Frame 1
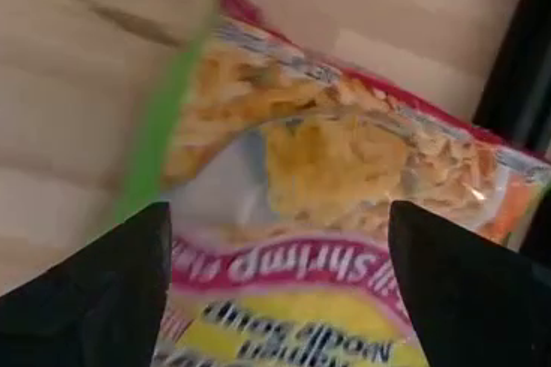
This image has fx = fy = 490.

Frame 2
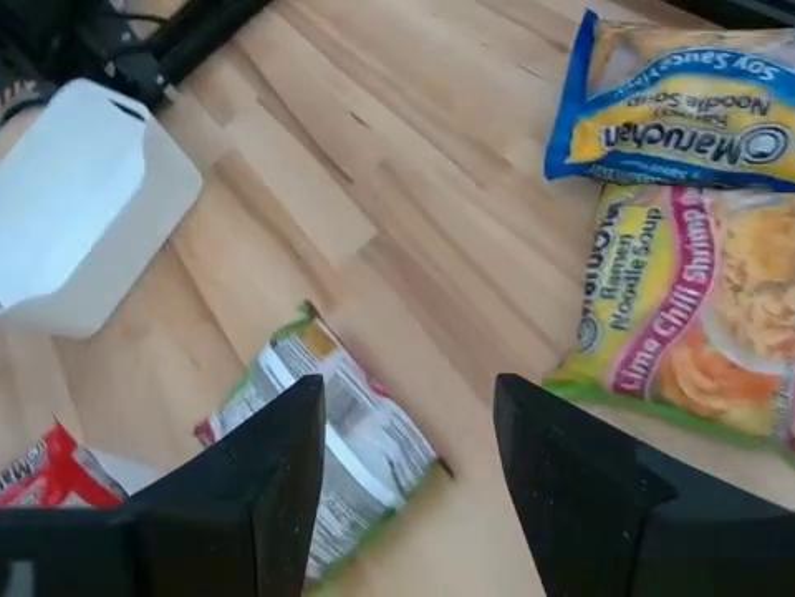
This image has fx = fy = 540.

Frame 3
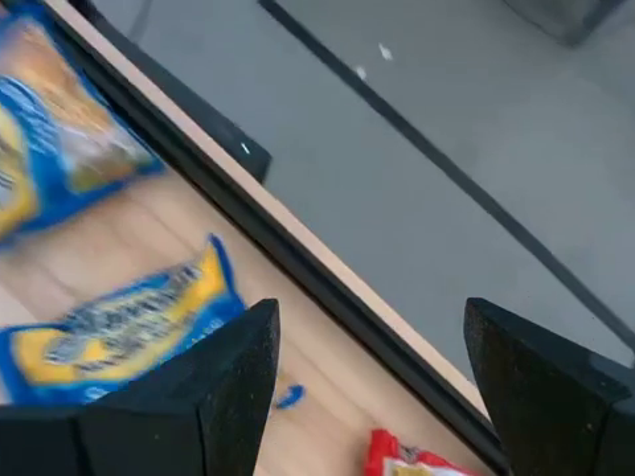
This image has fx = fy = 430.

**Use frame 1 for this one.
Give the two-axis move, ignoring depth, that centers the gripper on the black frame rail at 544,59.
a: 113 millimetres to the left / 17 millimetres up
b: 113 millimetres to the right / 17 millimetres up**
b

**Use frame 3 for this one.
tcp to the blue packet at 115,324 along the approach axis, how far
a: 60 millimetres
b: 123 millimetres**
b

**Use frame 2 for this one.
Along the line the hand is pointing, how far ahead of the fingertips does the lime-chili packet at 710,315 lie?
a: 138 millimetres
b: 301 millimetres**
a

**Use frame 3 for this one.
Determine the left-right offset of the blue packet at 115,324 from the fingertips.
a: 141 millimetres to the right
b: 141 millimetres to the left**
b

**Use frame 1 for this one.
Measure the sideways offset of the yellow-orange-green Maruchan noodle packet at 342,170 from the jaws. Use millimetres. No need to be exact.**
18 millimetres to the right

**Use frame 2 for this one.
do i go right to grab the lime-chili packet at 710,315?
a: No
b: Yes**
b

